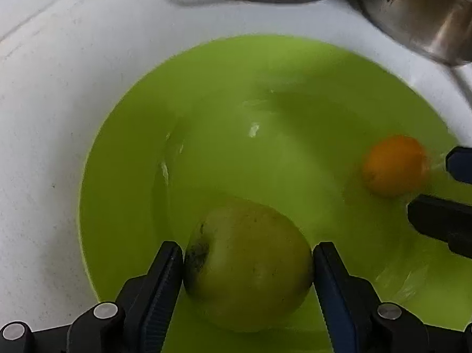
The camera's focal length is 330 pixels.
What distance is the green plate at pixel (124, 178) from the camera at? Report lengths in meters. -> About 0.148 m from the camera.
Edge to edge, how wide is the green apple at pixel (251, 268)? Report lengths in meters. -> Best guess: 0.044 m.
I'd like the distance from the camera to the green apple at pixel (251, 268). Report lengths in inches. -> Looks like 3.8 in.
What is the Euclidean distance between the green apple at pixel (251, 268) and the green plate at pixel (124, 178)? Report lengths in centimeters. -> It's about 8.3 cm.
